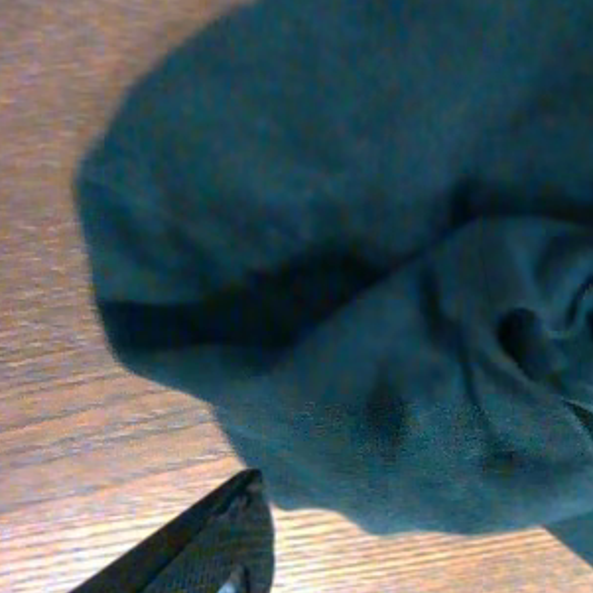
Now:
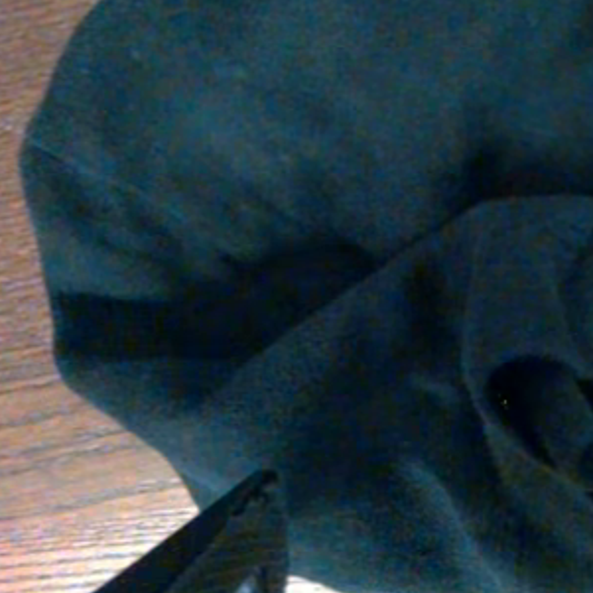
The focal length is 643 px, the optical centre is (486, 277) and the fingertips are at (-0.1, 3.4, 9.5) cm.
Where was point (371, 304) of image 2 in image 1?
[385, 303]
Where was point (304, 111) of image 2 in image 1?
[323, 157]
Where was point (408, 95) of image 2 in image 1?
[406, 146]
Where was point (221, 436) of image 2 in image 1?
[272, 404]
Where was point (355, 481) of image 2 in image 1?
[379, 435]
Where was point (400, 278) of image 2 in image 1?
[407, 284]
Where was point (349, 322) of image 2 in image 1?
[369, 314]
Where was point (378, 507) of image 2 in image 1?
[398, 452]
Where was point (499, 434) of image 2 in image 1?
[497, 365]
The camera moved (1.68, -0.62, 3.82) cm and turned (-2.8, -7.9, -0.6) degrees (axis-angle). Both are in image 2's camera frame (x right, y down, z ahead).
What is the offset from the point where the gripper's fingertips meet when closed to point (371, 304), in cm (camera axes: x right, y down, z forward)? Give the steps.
Match in image 1: (385, 303)
Lens distortion: small
Without the rotation = (385, 303) rotated by (2.8, 7.9, 0.6) degrees = (474, 271)
Parallax in x = 474 - 371 = 103 px
Pixels from centre = 474 - 486 = -12 px
Depth = (focal length · move right - pixels from centre · move ahead) / parallax = (643 · 1.68 - (-12) · 3.82) / 103 = (1080.24 - (-45.84)) / 103 = 1126.08 / 103 = 10.9 cm
Right of the camera = (x - centre x) · depth / focal length = (371 - 486) · 10.9 / 643 = -1.9 cm
Down from the camera = (y - centre y) · depth / focal length = (304 - 277) · 10.9 / 643 = 0.5 cm
Offset = (right, down, depth) - fingertips = (-1.9, 0.5, 10.9) - (-0.1, 3.4, 9.5) = (-1.8, -2.9, 1.4) cm
If I closed now, would that point be between the fingertips? no
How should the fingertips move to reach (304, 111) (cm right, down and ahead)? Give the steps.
Match in image 1: (323, 157)
Lens distortion: small
Without the rotation = (323, 157) rotated by (2.8, 7.9, 0.6) degrees = (415, 126)
Parallax in x = 415 - 304 = 111 px
Pixels from centre = 415 - 486 = -71 px
Depth = (focal length · move right - pixels from centre · move ahead) / parallax = (643 · 1.68 - (-71) · 3.82) / 111 = (1080.24 - (-271.22)) / 111 = 1351.46 / 111 = 12.2 cm
Right of the camera = (x - centre x) · depth / focal length = (304 - 486) · 12.2 / 643 = -3.5 cm
Down from the camera = (y - centre y) · depth / focal length = (111 - 277) · 12.2 / 643 = -3.1 cm
Offset = (right, down, depth) - fingertips = (-3.5, -3.1, 12.2) - (-0.1, 3.4, 9.5) = (-3.4, -6.5, 2.7) cm
If I closed now, would that point be between the fingertips? no
